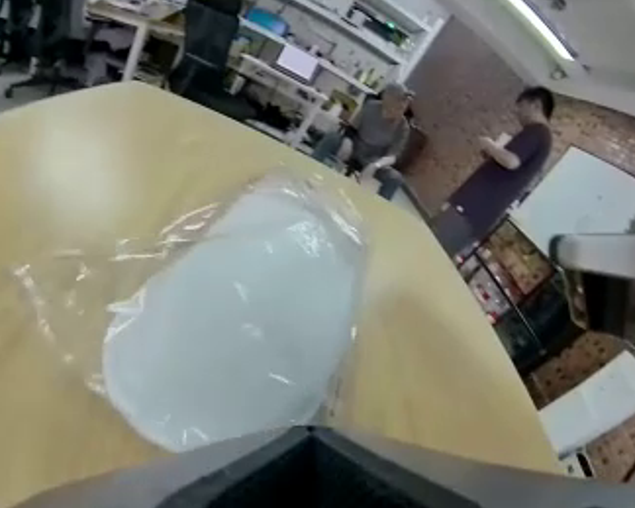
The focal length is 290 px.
Tell me how far it is between the spot at x=183, y=375 and the spot at x=298, y=24. Report lengths in cm. Number only.
491.2
Does the spot at x=183, y=375 lie farther from the camera than the spot at x=492, y=99? Write 1 for yes and 0 for no.
0
I need to know: is the spot at x=155, y=210 nearer the camera than the spot at x=330, y=399 is? Write 1 for yes and 0 for no.
0
